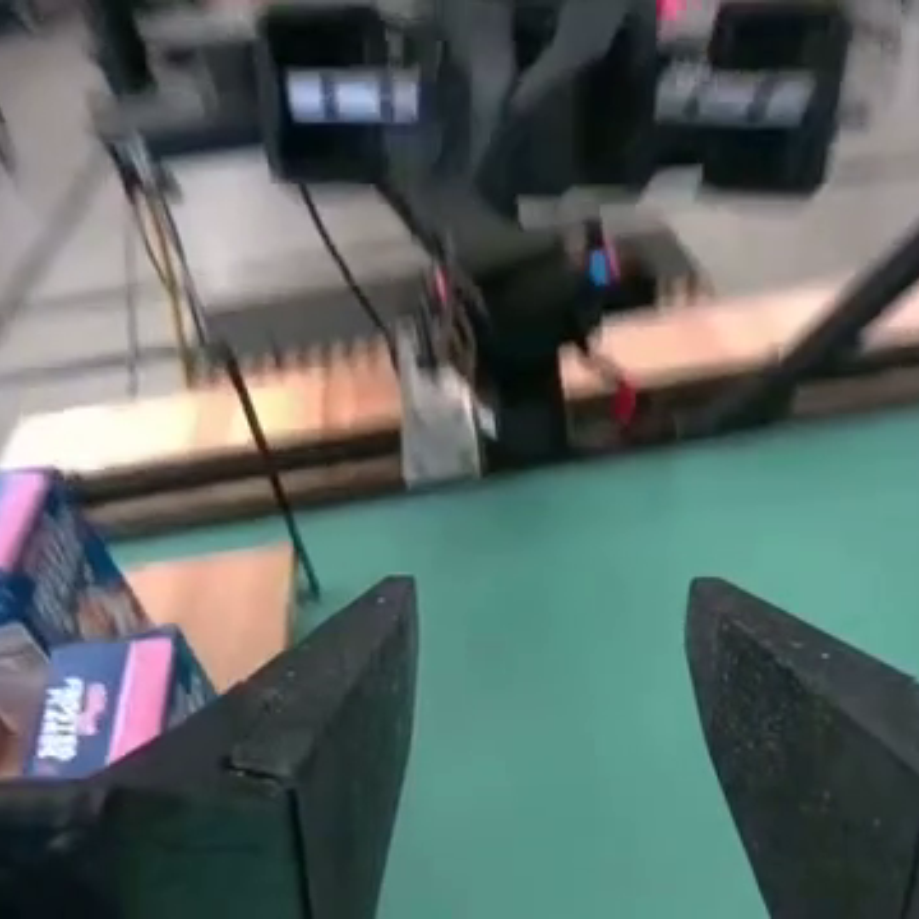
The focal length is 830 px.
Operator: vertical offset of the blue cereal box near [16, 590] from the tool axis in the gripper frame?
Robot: down by 0.093 m
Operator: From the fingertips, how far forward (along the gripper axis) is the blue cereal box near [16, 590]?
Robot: about 0.176 m
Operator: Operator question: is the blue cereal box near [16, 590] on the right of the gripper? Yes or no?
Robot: no
